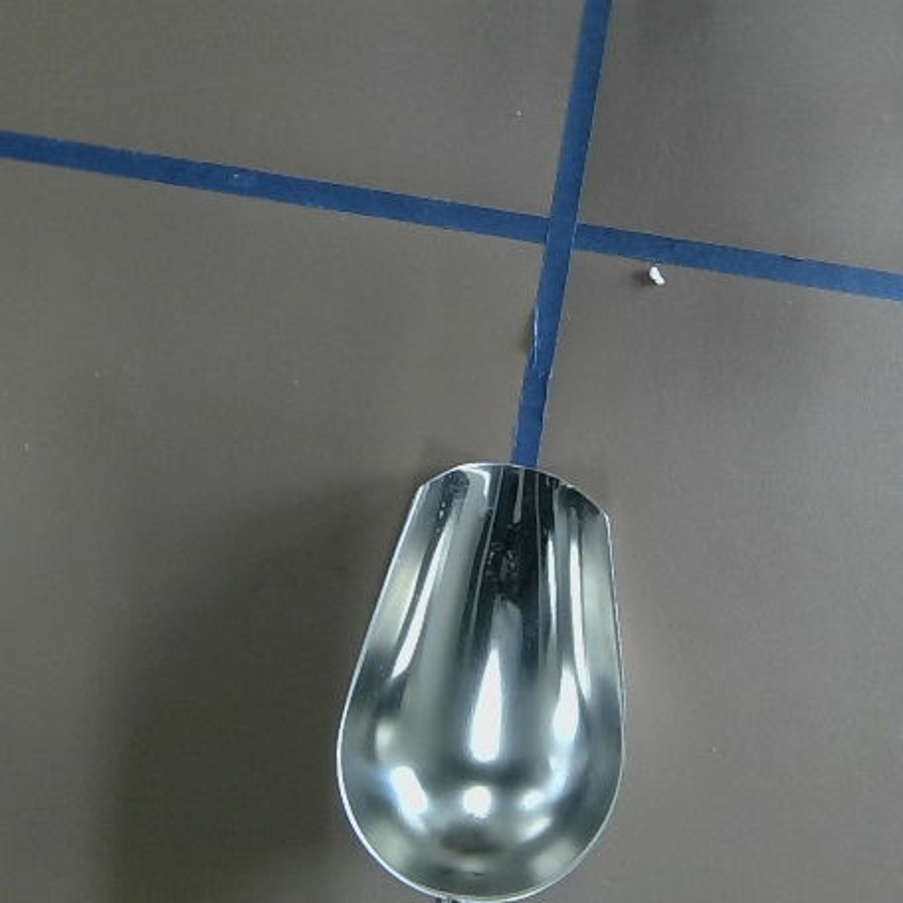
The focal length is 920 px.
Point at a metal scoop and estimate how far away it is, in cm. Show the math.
Position in the image: (478, 757)
Edges: (345, 706), (622, 706)
Size in the image = 622 - 345 = 277 px
True size ≈ 9.8 cm
Depth = focal length * true size / size in the image = 920 * 9.8 / 277 = 32.5 cm
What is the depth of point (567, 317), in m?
0.35
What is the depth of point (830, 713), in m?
0.35
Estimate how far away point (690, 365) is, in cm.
35.0
